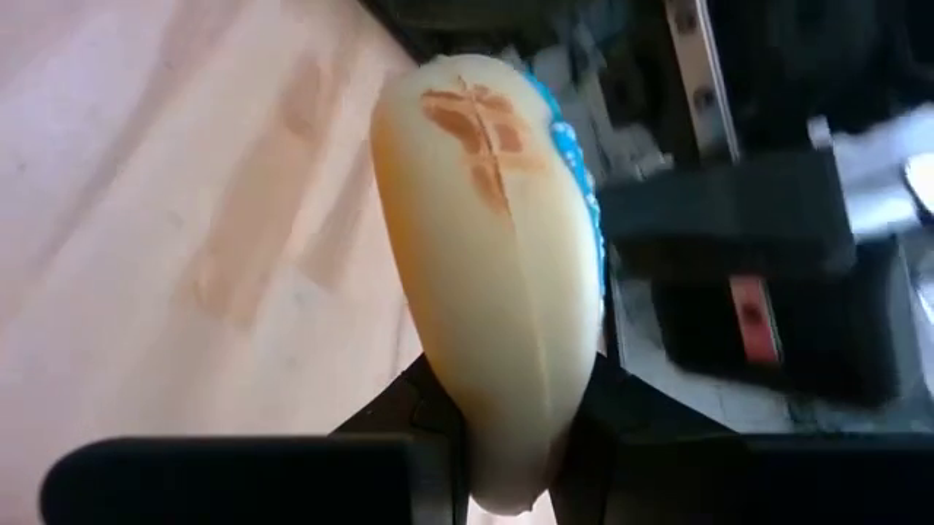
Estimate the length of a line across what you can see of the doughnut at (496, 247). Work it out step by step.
Actual span ~ 3.0 cm
Edges: (409, 303), (603, 250)
Apparent span = sqrt((603 - 409)**2 + (303 - 250)**2) = 201 px
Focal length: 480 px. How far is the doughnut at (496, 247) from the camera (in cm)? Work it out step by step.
Distance from the camera = focal length * actual span / apparent span = 480 * 3.0 / 201 = 7.2 cm
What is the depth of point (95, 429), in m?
0.182
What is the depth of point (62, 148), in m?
0.203
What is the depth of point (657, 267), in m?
0.114
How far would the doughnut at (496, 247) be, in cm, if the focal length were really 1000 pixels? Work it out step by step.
Distance from the camera = focal length * actual span / apparent span = 1000 * 3.0 / 201 = 14.9 cm
